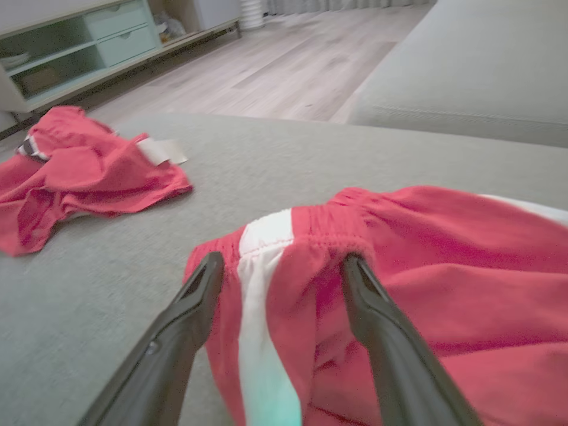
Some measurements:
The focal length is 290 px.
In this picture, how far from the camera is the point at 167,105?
168.0 cm
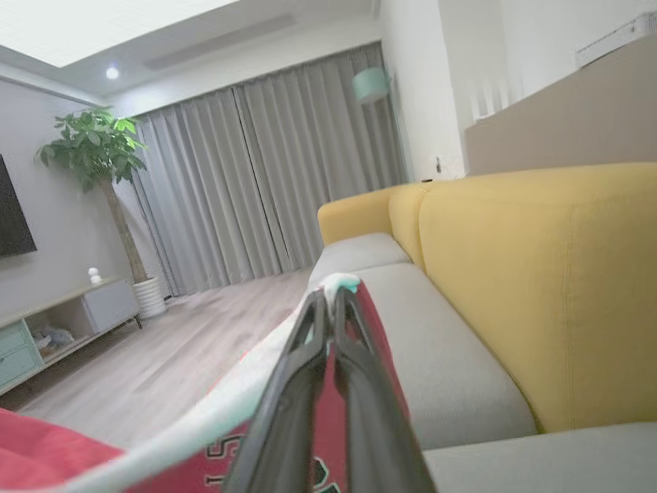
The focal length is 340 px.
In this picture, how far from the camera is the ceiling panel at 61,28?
241.4 cm
